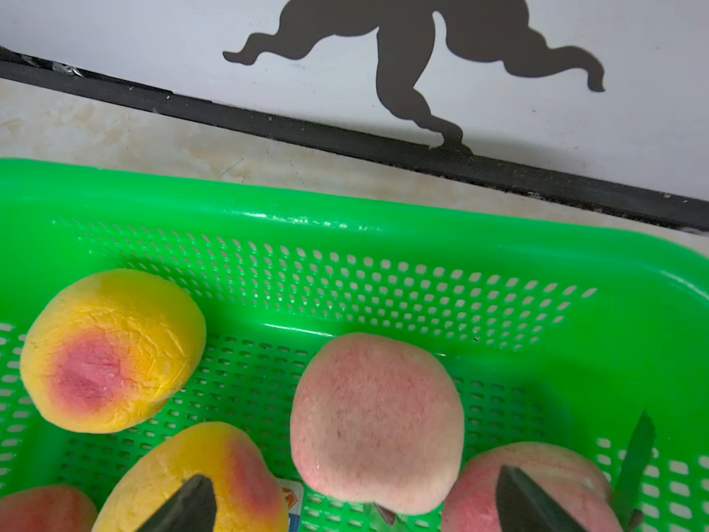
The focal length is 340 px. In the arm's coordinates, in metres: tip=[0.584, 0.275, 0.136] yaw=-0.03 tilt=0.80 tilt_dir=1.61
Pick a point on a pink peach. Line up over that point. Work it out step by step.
Pink peach: pixel (376, 423)
Going straight down, the gripper lands at: (364, 473)
Gap right in the image ≈ 0.004 m
Gap up in the image ≈ 0.017 m
Image right, in the arm's axes = (cos(yaw), sin(yaw)) = (cos(-0.03), sin(-0.03)) = (1.000, -0.030)
Image up, in the arm's axes = (-sin(yaw), cos(yaw)) = (0.030, 1.000)
Move = gap right * image right + gap up * image up = 0.004 * (1.000, -0.030) + 0.017 * (0.030, 1.000) = (0.005, 0.017) m
New position = tip + move = (0.584, 0.275) + (0.005, 0.017) = (0.589, 0.292) m
Distance to move = sqrt(0.005^2 + 0.017^2) = 0.018 m
Already lined up (within 0.02 m)? 0.018 < 0.02, so yes
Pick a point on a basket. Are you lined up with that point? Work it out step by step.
Basket: pixel (301, 212)
Going straight down, the gripper lands at: (364, 473)
Gap right in the image ≈ -0.023 m
Gap up in the image ≈ 0.088 m
Image right, in the arm's axes = (cos(yaw), sin(yaw)) = (cos(-0.03), sin(-0.03)) = (1.000, -0.030)
Image up, in the arm's axes = (-sin(yaw), cos(yaw)) = (0.030, 1.000)
Move = gap right * image right + gap up * image up = -0.023 * (1.000, -0.030) + 0.088 * (0.030, 1.000) = (-0.020, 0.089) m
New position = tip + move = (0.584, 0.275) + (-0.020, 0.089) = (0.564, 0.364) m
Distance to move = sqrt((-0.020)^2 + 0.089^2) = 0.091 m
Lined up (within 0.02 m)? 0.091 >= 0.02, so no
